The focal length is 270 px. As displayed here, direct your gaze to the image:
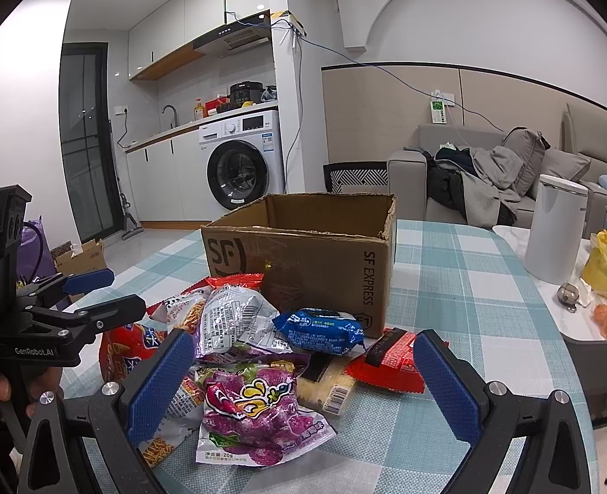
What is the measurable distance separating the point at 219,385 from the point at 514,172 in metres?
2.019

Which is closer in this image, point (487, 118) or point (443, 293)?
point (443, 293)

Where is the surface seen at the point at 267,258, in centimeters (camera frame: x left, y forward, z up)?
(3.8, 28.0, -1.2)

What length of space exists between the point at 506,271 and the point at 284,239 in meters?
0.378

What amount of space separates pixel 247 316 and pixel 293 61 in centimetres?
186.3

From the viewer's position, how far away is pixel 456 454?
127mm

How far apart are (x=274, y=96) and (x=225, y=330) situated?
1.973 meters

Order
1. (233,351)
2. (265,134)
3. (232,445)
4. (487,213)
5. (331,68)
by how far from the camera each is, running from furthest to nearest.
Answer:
(331,68) → (265,134) → (487,213) → (233,351) → (232,445)

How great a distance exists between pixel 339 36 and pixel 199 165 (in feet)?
6.142

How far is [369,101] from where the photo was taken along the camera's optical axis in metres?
2.158

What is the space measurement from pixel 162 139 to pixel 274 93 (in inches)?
54.53

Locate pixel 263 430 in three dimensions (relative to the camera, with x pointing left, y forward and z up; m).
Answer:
(0.025, 0.138, -0.115)

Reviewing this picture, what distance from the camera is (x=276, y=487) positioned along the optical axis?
127 mm

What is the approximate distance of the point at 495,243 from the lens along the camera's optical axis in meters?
0.458

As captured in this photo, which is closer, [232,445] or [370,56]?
[232,445]

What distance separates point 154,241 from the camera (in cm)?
247.6

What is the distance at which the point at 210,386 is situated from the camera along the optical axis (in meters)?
0.152

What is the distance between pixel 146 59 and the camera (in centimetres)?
218.1

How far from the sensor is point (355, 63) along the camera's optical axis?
2.084 m

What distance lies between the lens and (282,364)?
0.190 m

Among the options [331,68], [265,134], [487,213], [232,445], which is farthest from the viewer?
[331,68]

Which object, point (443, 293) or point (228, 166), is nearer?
point (443, 293)

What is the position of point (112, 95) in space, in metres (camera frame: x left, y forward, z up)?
(2.322, 2.223, 1.889)
